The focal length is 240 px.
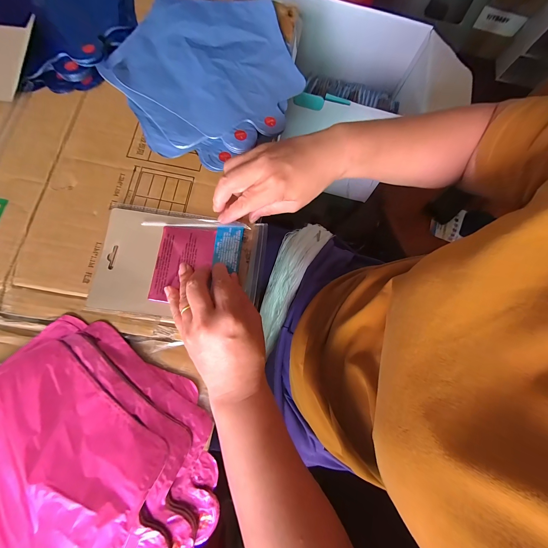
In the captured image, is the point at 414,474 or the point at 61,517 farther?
the point at 61,517

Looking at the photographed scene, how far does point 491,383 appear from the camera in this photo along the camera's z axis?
14.5 centimetres

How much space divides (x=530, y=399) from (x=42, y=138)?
1.662ft

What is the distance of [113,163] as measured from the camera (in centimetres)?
29.2

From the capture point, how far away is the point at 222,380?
21.3cm

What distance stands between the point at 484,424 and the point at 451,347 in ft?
0.150

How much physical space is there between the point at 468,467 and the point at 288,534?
135 millimetres

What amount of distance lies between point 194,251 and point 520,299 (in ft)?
0.906

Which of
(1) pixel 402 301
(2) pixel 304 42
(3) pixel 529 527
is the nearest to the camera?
(3) pixel 529 527

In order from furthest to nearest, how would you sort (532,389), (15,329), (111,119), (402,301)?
(111,119) > (15,329) > (402,301) > (532,389)

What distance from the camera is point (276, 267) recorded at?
503 mm

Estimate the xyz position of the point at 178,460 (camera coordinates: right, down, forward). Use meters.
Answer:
(-0.089, 0.174, 0.224)

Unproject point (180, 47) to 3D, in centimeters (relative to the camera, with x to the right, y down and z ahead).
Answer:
(-13.0, -31.2, 33.0)

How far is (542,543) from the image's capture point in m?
0.106

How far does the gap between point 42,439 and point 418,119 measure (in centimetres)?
48.4

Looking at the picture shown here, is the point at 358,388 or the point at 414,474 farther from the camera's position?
the point at 358,388

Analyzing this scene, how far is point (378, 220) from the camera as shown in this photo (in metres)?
1.127

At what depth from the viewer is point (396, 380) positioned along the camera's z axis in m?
0.184

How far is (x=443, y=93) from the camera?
0.527 meters

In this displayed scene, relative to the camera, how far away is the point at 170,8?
1.119 feet

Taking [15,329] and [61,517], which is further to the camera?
[15,329]

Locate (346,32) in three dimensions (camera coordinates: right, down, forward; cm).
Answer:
(16.1, -54.1, 53.9)

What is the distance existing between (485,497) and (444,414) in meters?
0.038
